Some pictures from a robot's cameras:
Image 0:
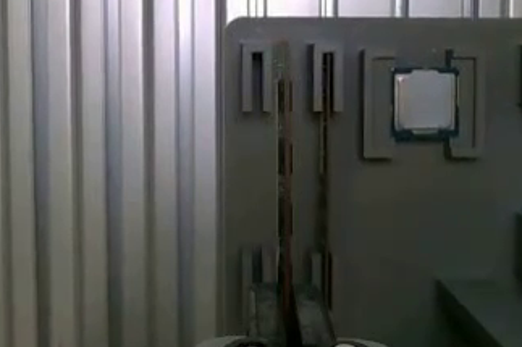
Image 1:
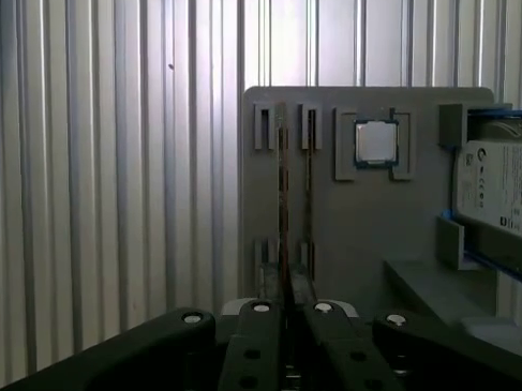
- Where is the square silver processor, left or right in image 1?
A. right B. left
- A
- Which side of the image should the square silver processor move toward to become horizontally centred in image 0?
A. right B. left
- B
